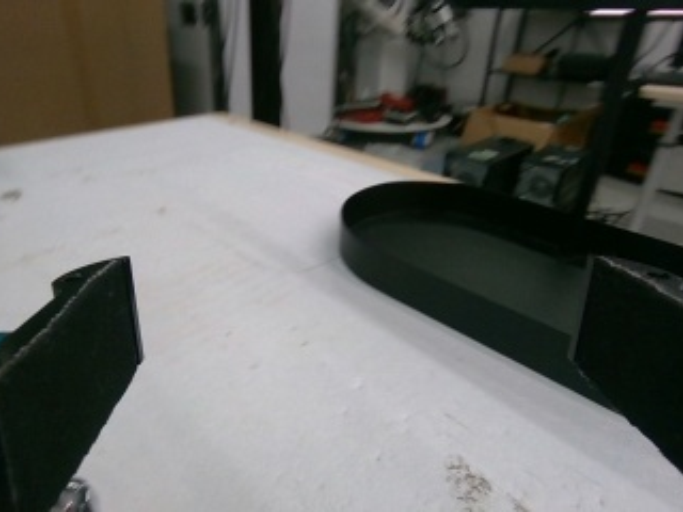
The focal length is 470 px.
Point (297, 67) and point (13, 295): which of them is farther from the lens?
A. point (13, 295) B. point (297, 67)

B

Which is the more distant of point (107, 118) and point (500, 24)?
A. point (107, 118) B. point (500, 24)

B

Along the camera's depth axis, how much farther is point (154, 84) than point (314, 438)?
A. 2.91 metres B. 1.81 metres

B

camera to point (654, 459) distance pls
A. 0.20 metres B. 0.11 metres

A

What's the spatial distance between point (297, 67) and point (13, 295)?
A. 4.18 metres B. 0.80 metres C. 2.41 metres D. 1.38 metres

C

